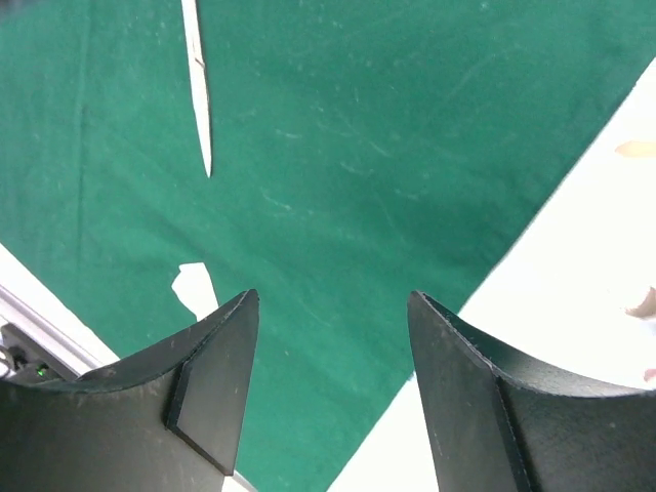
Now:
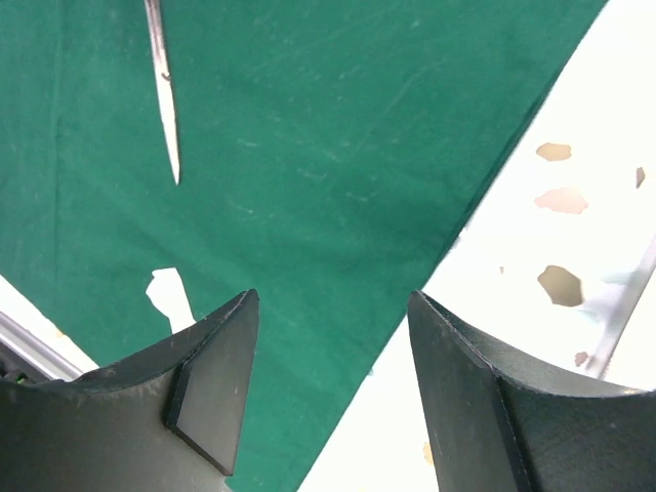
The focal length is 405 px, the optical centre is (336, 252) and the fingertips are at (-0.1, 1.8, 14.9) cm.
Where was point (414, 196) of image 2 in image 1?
[472, 195]
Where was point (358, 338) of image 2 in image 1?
[400, 343]
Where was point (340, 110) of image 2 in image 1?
[393, 100]
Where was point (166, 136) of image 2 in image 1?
[198, 125]
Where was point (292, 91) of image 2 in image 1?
[339, 79]
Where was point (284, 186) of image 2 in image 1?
[326, 180]
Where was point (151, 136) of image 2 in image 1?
[182, 125]
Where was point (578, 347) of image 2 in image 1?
[649, 364]
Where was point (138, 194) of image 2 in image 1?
[167, 186]
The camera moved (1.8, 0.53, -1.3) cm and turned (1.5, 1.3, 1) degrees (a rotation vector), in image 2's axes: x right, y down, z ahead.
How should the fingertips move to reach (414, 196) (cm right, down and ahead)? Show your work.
Same point in image 1: (472, 195)
Lens distortion: small
With the camera's turn undone = (472, 195) rotated by (-1.5, -1.3, -1) degrees = (461, 204)
Disparity in x = 461 − 414 = 47 px
Pixels from centre = 461 − 336 = 125 px
Depth = (focal length × move right − pixels from centre × move ahead) / disparity = (405 × 1.8 − 125 × (-1.3)) / 47 = (729 − (-162.5)) / 47 = 891.5 / 47 = 19.0 cm
Right of the camera = (x − centre x) × depth / focal length = (414 − 336) × 19.0 / 405 = 3.7 cm
Down from the camera = (y − centre y) × depth / focal length = (196 − 252) × 19.0 / 405 = -2.6 cm
Offset = (right, down, depth) − fingertips = (3.7, -2.6, 19.0) − (-0.1, 1.8, 14.9) = (3.8, -4.4, 4.1) cm
Between the fingers? no
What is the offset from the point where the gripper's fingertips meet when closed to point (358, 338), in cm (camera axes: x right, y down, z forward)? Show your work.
Same point in image 1: (400, 343)
Lens distortion: small
With the camera's turn undone = (400, 343) rotated by (-1.5, -1.3, -1) degrees = (393, 353)
Disparity in x = 393 − 358 = 35 px
Pixels from centre = 393 − 336 = 57 px
Depth = (focal length × move right − pixels from centre × move ahead) / disparity = (405 × 1.8 − 57 × (-1.3)) / 35 = (729 − (-74.1)) / 35 = 803.1 / 35 = 22.9 cm
Right of the camera = (x − centre x) × depth / focal length = (358 − 336) × 22.9 / 405 = 1.2 cm
Down from the camera = (y − centre y) × depth / focal length = (338 − 252) × 22.9 / 405 = 4.9 cm
Offset = (right, down, depth) − fingertips = (1.2, 4.9, 22.9) − (-0.1, 1.8, 14.9) = (1.3, 3.1, 8.0) cm
Between the fingers? no
